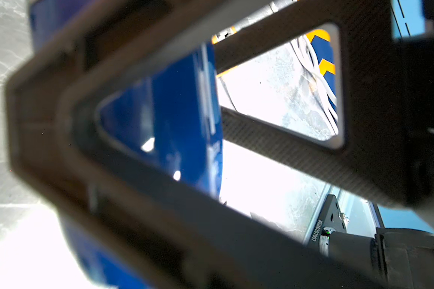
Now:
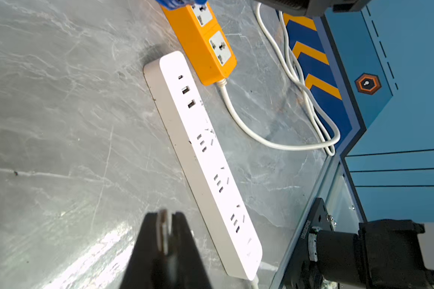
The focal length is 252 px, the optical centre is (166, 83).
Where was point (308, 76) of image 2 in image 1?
[321, 61]
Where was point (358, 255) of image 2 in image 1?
[375, 261]
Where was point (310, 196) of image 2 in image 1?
[322, 192]
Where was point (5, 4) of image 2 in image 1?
out of view
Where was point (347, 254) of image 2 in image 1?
[362, 257]
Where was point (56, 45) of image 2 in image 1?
[21, 41]
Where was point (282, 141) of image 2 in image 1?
hidden
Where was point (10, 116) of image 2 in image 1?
out of view
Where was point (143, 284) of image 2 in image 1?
on the gripper
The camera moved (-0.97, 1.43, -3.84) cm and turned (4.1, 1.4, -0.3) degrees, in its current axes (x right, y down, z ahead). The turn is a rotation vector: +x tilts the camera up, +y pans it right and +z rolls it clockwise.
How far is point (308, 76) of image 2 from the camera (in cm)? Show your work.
Match in image 1: (321, 61)
Lens distortion: small
Without the rotation = (321, 61) rotated by (-4.1, -1.4, 0.3) degrees = (312, 80)
Shift in x = 312 − 308 = 4 px, too small to triangulate
Depth by eye ≈ 64.5 cm
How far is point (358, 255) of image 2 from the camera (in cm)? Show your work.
Match in image 1: (375, 261)
Lens distortion: small, but non-square pixels can throw off triangulation
Depth by eye ≈ 33.5 cm
